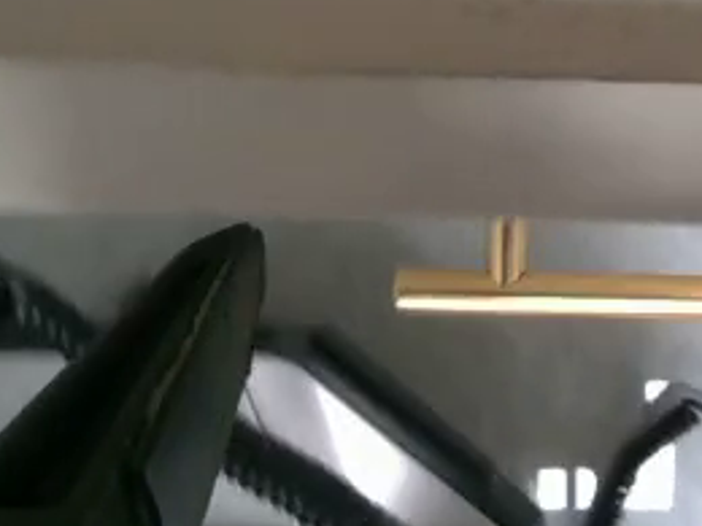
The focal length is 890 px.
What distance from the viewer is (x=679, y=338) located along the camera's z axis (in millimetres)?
677

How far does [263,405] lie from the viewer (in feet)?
1.539

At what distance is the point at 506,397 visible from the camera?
28.42 inches

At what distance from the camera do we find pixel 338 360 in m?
0.476

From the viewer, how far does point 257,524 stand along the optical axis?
47.7 cm
